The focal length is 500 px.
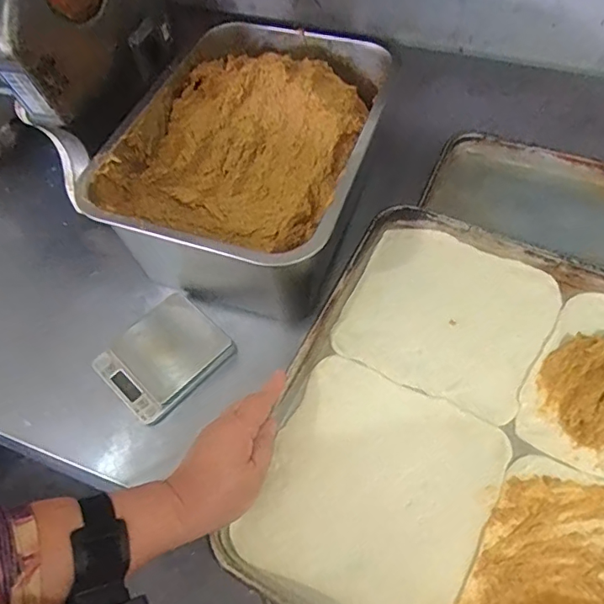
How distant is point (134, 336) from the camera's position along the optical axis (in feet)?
1.80

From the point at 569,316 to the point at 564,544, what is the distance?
0.21m

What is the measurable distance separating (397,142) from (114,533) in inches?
23.20

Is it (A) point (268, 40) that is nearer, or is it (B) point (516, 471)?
(B) point (516, 471)

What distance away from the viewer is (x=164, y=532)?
355mm

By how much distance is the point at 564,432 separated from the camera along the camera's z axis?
437 mm

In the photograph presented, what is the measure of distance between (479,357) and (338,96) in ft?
1.16

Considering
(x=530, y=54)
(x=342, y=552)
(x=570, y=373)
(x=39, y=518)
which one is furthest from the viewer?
(x=530, y=54)

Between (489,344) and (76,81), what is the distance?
513mm

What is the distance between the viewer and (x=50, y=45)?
1.466ft

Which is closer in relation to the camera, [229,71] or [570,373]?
[570,373]

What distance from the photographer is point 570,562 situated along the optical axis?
0.39 metres

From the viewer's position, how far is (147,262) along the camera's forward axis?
0.54 metres

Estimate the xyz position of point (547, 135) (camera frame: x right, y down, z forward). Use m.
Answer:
(0.369, -0.251, 0.747)

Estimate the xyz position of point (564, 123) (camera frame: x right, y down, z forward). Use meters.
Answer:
(0.401, -0.273, 0.757)

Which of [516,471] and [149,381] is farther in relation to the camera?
[149,381]

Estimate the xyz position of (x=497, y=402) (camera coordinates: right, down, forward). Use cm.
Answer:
(18.1, 9.3, 45.8)

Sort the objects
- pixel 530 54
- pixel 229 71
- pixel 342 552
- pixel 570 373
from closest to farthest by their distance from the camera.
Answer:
pixel 342 552
pixel 570 373
pixel 229 71
pixel 530 54

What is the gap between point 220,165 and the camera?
0.60 metres

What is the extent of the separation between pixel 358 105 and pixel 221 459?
454 mm

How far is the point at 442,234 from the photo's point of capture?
0.56 meters

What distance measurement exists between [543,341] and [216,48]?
20.36 inches

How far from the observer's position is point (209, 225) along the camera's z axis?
58.0 centimetres
